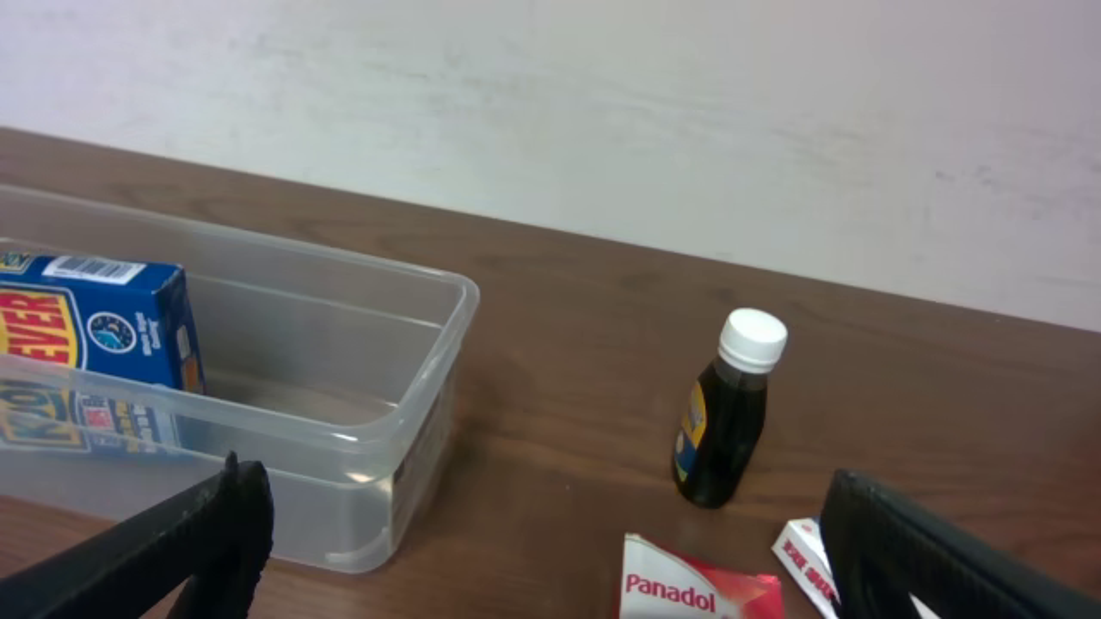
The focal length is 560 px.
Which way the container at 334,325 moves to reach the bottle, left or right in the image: right.
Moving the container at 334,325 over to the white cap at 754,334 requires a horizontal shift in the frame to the right.
